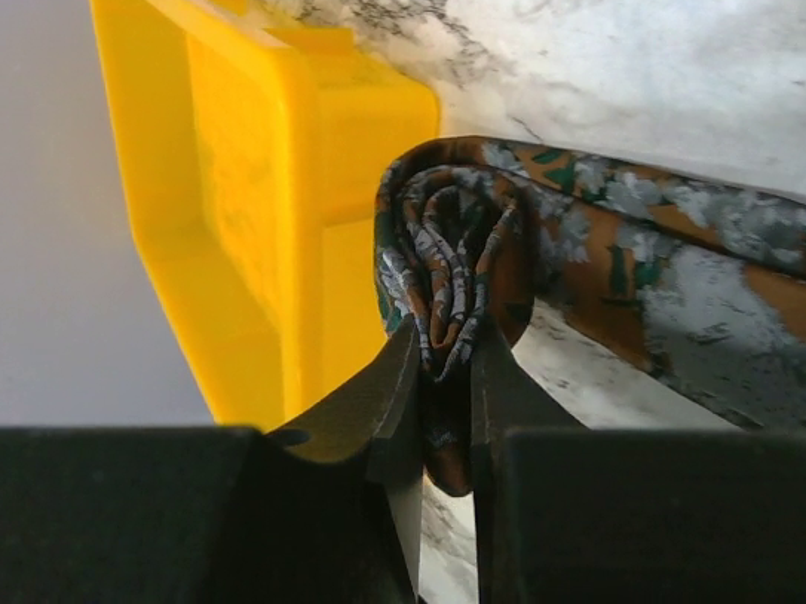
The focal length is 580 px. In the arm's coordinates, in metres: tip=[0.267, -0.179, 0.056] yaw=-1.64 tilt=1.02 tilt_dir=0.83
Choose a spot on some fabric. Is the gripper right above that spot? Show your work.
Fabric: at (787, 313)
Spot straight below the gripper: (566, 291)
Offset right in the image ≈ 0.070 m
Offset up in the image ≈ 0.022 m (as if seen from straight overhead; perspective puts the point's pixel below the landing spot)
Image right, in the arm's axes = (cos(yaw), sin(yaw)) = (cos(-1.64), sin(-1.64)) = (-0.069, -0.998)
Image up, in the arm's axes = (-sin(yaw), cos(yaw)) = (0.998, -0.069)
Move = offset right · image right + offset up · image up = 0.070 · (-0.069, -0.998) + 0.022 · (0.998, -0.069) = (0.017, -0.071) m
New position = tip + move = (0.267, -0.179) + (0.017, -0.071) = (0.284, -0.250) m
Distance to move = √(0.017² + (-0.071)²) = 0.073 m
Lined up (within 0.02 m)? 0.073 ≥ 0.02, so no
